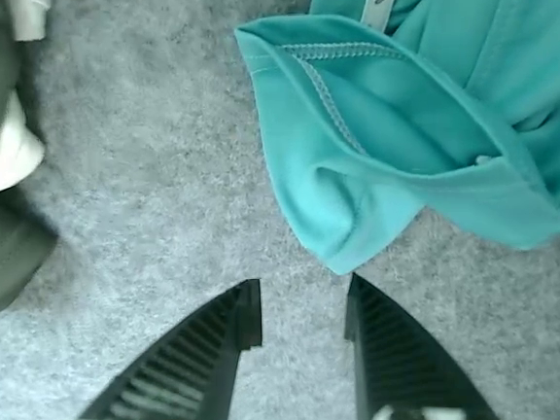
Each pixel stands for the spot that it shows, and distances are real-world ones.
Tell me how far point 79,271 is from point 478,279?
187 mm

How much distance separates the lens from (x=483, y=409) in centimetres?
7.9

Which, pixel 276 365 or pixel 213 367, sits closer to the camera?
pixel 213 367

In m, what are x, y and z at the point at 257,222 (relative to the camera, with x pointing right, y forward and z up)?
(-0.010, 0.197, -0.005)

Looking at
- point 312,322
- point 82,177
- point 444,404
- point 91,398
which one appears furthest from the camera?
point 91,398

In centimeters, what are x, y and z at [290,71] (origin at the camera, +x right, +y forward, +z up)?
(0.3, 14.9, 4.7)

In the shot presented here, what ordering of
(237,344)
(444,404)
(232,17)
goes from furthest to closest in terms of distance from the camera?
1. (232,17)
2. (237,344)
3. (444,404)

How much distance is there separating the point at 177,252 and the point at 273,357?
73 millimetres

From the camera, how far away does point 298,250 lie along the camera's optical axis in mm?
201

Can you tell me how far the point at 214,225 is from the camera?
198mm

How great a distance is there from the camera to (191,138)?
0.185 metres

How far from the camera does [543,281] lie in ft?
0.658

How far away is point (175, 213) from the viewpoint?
7.76 inches

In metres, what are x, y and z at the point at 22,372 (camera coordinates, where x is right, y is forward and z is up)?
(-0.136, 0.233, -0.086)

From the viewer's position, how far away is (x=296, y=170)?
0.556 feet

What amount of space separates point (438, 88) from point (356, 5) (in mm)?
43

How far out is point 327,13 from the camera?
16.2cm

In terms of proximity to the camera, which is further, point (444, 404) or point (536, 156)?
point (536, 156)

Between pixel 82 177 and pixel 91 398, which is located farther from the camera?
pixel 91 398

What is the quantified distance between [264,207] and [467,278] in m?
0.099

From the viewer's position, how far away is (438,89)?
158mm

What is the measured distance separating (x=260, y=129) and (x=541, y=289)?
0.486ft
